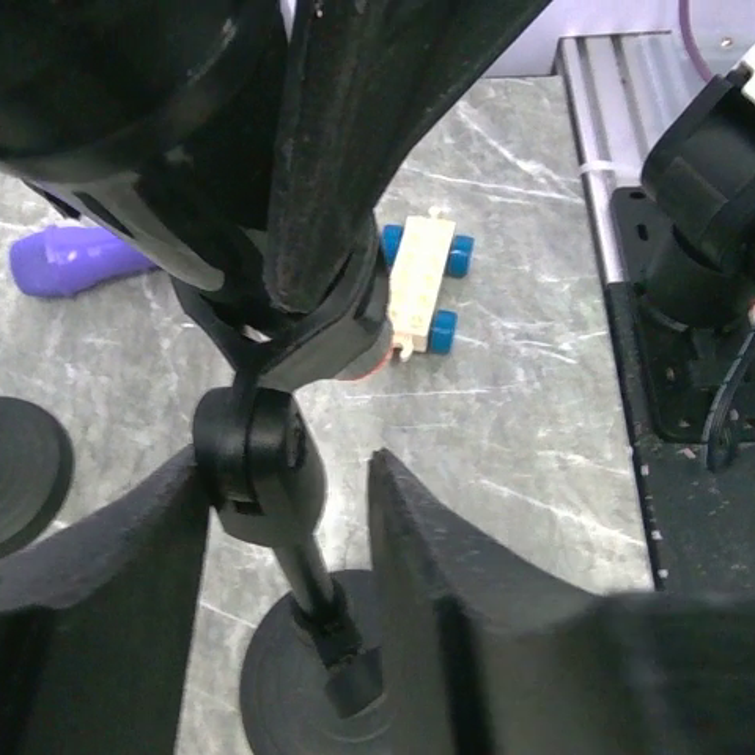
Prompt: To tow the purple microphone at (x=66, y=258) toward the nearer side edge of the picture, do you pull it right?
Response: no

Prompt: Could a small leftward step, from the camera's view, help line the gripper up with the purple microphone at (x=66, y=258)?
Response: yes

